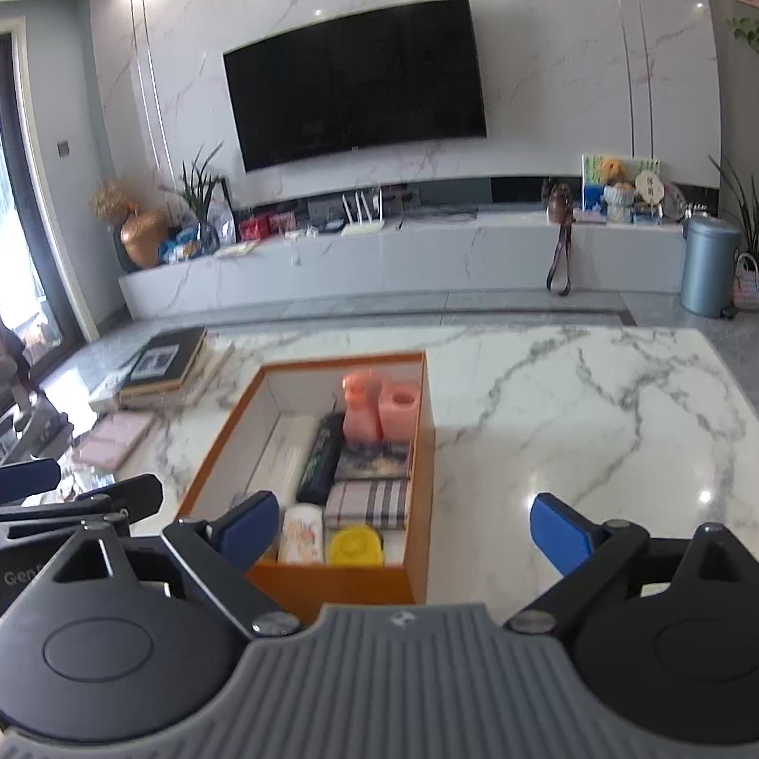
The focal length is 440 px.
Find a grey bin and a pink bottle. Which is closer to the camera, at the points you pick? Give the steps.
Grey bin: pixel (713, 241), depth ≈ 133.2 cm
Pink bottle: pixel (399, 404), depth ≈ 52.0 cm
Compare the depths: 52.0 < 133.2
Closer to the camera: pink bottle
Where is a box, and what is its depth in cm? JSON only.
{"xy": [298, 386], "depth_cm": 54.8}
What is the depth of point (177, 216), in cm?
217.7
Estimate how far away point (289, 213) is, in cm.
210.9
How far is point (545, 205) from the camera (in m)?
1.873
